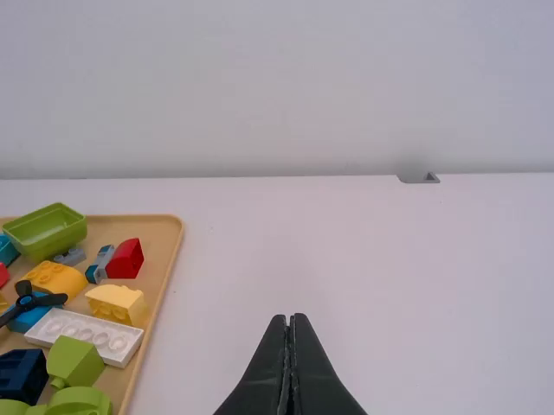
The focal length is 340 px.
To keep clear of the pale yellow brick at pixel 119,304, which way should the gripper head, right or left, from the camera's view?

right

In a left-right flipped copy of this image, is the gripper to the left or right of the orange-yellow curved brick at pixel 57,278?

left

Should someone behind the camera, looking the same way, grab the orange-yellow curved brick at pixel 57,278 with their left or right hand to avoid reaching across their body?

left

